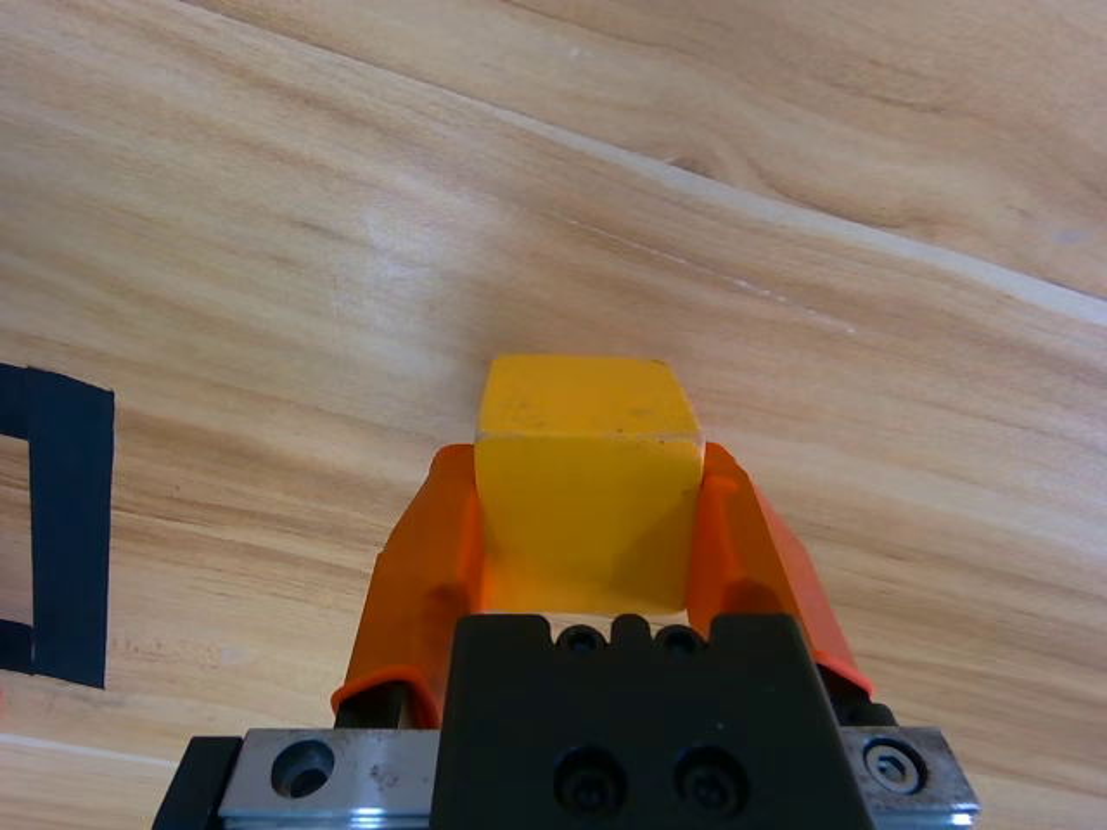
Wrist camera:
If I stand where the camera is, which way do I move my hand to go from the black tape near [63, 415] to the yellow cube near [590, 441], left or right? Answer in JSON.

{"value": "right"}

If a laser pointer held at the yellow cube near [590, 441] put its dot on the black tape, in which direction across the image was it shining, left or right? Answer in JSON.

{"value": "left"}

